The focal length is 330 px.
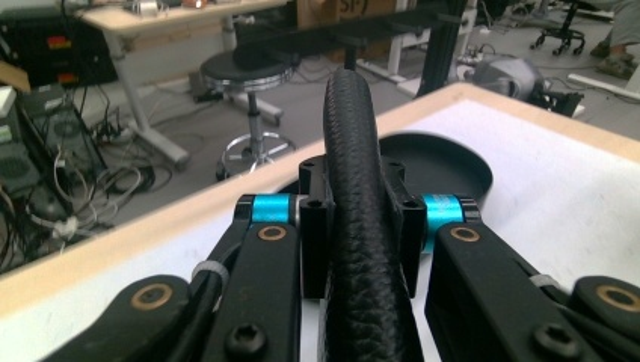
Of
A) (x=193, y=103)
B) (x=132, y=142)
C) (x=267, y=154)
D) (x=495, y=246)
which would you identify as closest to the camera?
(x=495, y=246)

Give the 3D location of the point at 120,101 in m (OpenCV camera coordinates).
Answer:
(-1.199, -0.472, 1.960)

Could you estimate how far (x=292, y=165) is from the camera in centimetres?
46.4

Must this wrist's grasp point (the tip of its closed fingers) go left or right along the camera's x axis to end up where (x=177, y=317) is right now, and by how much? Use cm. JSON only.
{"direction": "left", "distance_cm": 3.4}

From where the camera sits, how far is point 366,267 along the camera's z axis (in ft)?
0.25

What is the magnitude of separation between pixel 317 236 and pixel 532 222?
0.36 meters

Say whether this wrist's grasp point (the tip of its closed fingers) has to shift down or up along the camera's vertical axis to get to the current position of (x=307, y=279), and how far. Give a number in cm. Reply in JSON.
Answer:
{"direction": "down", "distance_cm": 2.1}

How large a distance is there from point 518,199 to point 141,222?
43.8 centimetres

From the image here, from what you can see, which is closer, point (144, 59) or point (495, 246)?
point (495, 246)

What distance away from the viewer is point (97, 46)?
2.07 meters

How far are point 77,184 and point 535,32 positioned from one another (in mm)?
4196

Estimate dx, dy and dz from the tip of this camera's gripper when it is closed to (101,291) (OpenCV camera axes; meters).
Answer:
(-0.206, 0.094, 0.179)

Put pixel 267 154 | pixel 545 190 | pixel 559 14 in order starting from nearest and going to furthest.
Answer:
1. pixel 545 190
2. pixel 267 154
3. pixel 559 14

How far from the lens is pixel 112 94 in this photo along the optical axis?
204.1 cm

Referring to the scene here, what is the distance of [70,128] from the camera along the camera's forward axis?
4.175 feet

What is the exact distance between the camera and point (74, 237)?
1.16 meters

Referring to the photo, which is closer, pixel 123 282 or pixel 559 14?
pixel 123 282

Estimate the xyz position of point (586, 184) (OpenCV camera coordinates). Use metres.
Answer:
(0.339, 0.006, 0.410)

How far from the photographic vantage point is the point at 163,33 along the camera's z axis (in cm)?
156.3

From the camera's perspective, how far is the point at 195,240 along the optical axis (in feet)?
1.11

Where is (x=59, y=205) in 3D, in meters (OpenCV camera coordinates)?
(-0.954, 0.096, 1.194)

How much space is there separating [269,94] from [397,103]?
31.56 inches

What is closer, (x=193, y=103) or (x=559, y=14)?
(x=193, y=103)

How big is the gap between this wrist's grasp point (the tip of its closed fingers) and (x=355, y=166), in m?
0.01

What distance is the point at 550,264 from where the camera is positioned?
31.5 cm

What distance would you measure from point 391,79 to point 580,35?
7.161 feet

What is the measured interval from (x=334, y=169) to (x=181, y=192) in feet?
4.49
